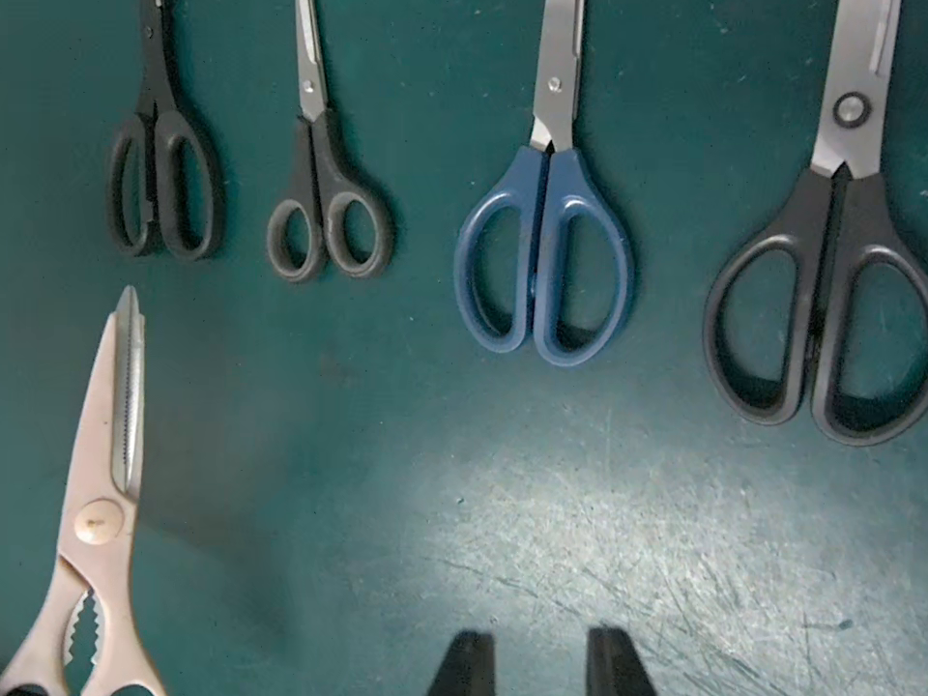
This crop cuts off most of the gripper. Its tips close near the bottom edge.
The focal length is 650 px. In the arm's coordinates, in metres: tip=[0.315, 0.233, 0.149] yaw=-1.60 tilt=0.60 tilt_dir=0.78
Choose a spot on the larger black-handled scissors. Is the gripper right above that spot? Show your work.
Larger black-handled scissors: at (835, 222)
Going straight down, the gripper lands at: (515, 683)
Gap right in the image ≈ 0.039 m
Gap up in the image ≈ 0.070 m
Image right, in the arm's axes = (cos(yaw), sin(yaw)) = (cos(-1.60), sin(-1.60)) = (-0.029, -1.000)
Image up, in the arm's axes = (-sin(yaw), cos(yaw)) = (1.000, -0.029)
Move = gap right × image right + gap up × image up = 0.039 × (-0.029, -1.000) + 0.070 × (1.000, -0.029) = (0.069, -0.041) m
Goal = tip + move = (0.315, 0.233) + (0.069, -0.041) = (0.384, 0.192) m
Length of the move = √(0.069² + (-0.041)²) = 0.080 m
Lined up (within 0.02 m)? 0.080 ≥ 0.02, so no
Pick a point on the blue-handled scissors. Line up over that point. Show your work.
Blue-handled scissors: at (548, 193)
Going straight down, the gripper lands at: (515, 683)
Gap right in the image ≈ -0.050 m (measured parallel to the ground, though from here the point appears right of the landing spot)
Gap up in the image ≈ 0.081 m
Image right, in the arm's axes = (cos(yaw), sin(yaw)) = (cos(-1.60), sin(-1.60)) = (-0.029, -1.000)
Image up, in the arm's axes = (-sin(yaw), cos(yaw)) = (1.000, -0.029)
Move = gap right × image right + gap up × image up = -0.050 × (-0.029, -1.000) + 0.081 × (1.000, -0.029) = (0.082, 0.048) m
Goal = tip + move = (0.315, 0.233) + (0.082, 0.048) = (0.397, 0.281) m
Length of the move = √(0.082² + 0.048²) = 0.095 m
Already lined up (within 0.02 m)? 0.095 ≥ 0.02, so no
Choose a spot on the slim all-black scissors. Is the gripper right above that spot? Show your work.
Slim all-black scissors: at (161, 142)
Going straight down, the gripper lands at: (515, 683)
Gap right in the image ≈ -0.248 m
Gap up in the image ≈ 0.111 m
Image right, in the arm's axes = (cos(yaw), sin(yaw)) = (cos(-1.60), sin(-1.60)) = (-0.029, -1.000)
Image up, in the arm's axes = (-sin(yaw), cos(yaw)) = (1.000, -0.029)
Move = gap right × image right + gap up × image up = -0.248 × (-0.029, -1.000) + 0.111 × (1.000, -0.029) = (0.118, 0.245) m
Goal = tip + move = (0.315, 0.233) + (0.118, 0.245) = (0.433, 0.478) m
Length of the move = √(0.118² + 0.245²) = 0.272 m
Lined up (within 0.02 m)? 0.272 ≥ 0.02, so no
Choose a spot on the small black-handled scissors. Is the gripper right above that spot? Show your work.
Small black-handled scissors: at (322, 174)
Going straight down, the gripper lands at: (515, 683)
Gap right in the image ≈ -0.152 m
Gap up in the image ≈ 0.093 m
Image right, in the arm's axes = (cos(yaw), sin(yaw)) = (cos(-1.60), sin(-1.60)) = (-0.029, -1.000)
Image up, in the arm's axes = (-sin(yaw), cos(yaw)) = (1.000, -0.029)
Move = gap right × image right + gap up × image up = -0.152 × (-0.029, -1.000) + 0.093 × (1.000, -0.029) = (0.097, 0.149) m
Goal = tip + move = (0.315, 0.233) + (0.097, 0.149) = (0.412, 0.382) m
Length of the move = √(0.097² + 0.149²) = 0.178 m
Lined up (within 0.02 m)? 0.178 ≥ 0.02, so no
